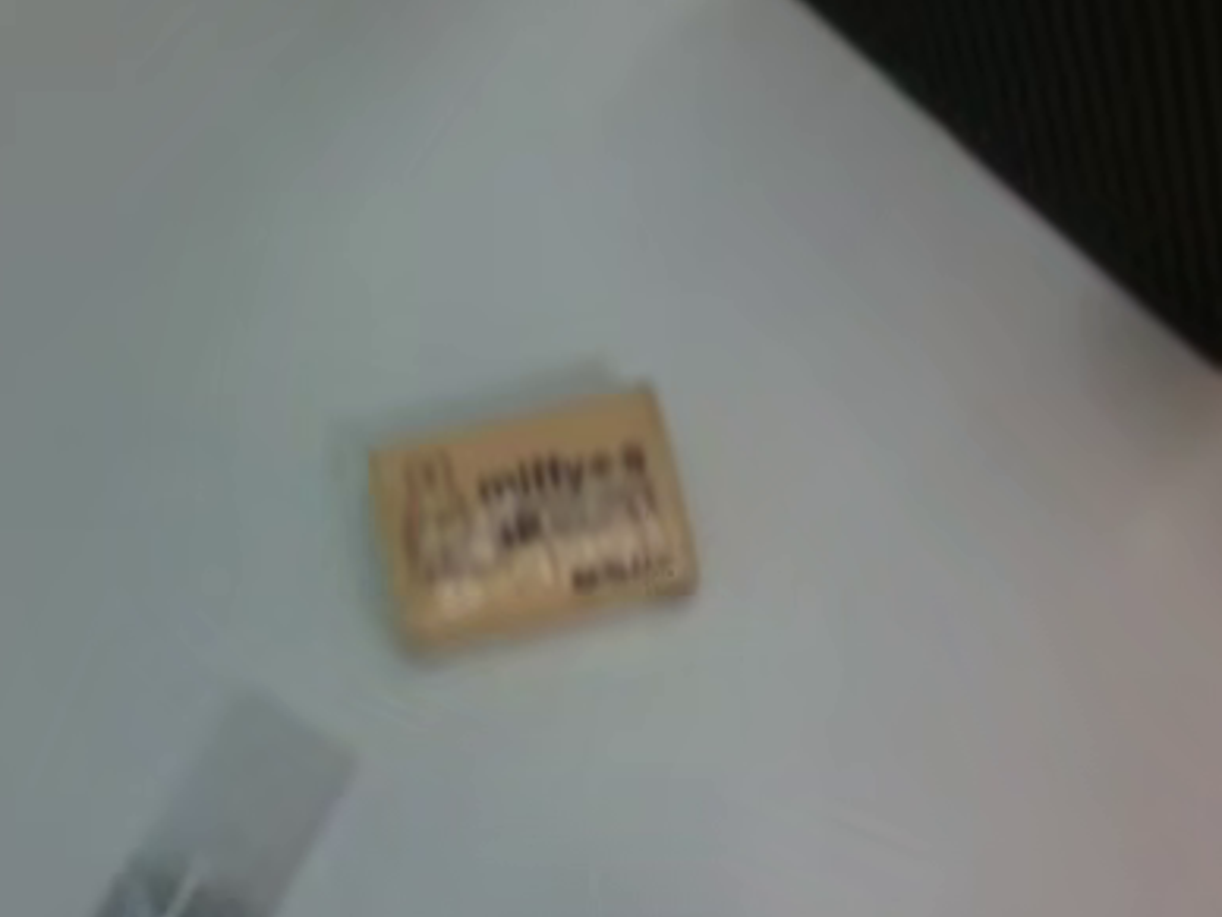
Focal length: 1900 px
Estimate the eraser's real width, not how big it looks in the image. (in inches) approximately 0.8 inches
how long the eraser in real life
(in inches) approximately 1.2 inches
